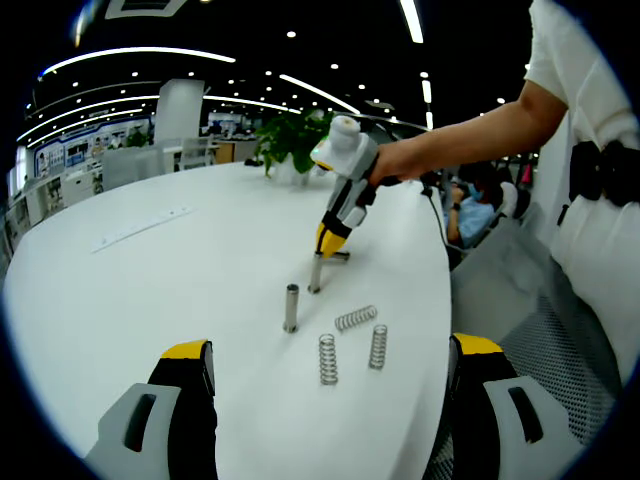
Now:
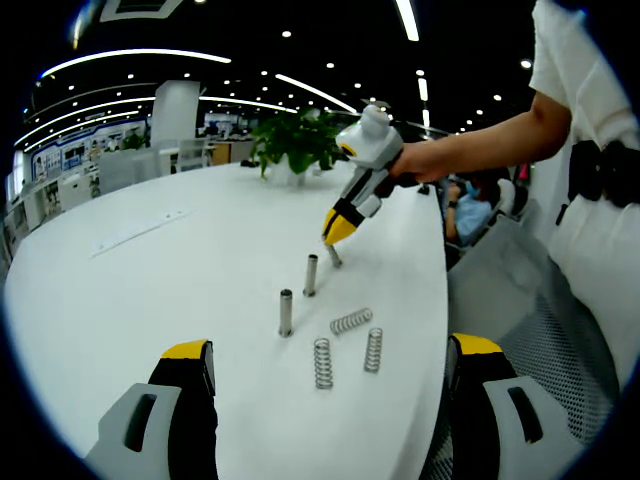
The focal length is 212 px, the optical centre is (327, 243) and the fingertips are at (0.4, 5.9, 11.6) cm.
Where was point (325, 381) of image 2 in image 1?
[330, 377]
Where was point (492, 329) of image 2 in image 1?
[494, 329]
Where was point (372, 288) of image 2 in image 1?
[376, 286]
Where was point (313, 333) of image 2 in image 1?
[318, 329]
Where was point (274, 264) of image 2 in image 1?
[275, 263]
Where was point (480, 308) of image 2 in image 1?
[482, 308]
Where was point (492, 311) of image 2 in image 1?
[494, 312]
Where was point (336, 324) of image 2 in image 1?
[341, 320]
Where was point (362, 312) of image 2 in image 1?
[367, 309]
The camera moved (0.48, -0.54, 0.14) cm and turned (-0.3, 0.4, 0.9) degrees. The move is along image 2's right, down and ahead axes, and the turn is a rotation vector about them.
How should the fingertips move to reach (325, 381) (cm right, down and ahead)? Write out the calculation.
Same point in image 1: (330, 377)
Lens distortion: too large to triangulate
Depth by eye ≈ 17.0 cm
Right of the camera ≈ -0.2 cm
Down from the camera ≈ 13.0 cm
From the fingertips = (right, down, depth) − fingertips = (-0.2, 13.0, 17.0) − (0.4, 5.9, 11.6) = (-0.6, 7.1, 5.4) cm
Is that point where the fingertips would close? no
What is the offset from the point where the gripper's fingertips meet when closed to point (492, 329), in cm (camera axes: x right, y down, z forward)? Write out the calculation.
Same point in image 1: (494, 329)
Lens distortion: too large to triangulate
Depth by eye ≈ 20.2 cm
Right of the camera ≈ 22.0 cm
Down from the camera ≈ 11.4 cm
From the fingertips = (right, down, depth) − fingertips = (22.0, 11.4, 20.2) − (0.4, 5.9, 11.6) = (21.6, 5.5, 8.6) cm
Is that point where the fingertips would close? no
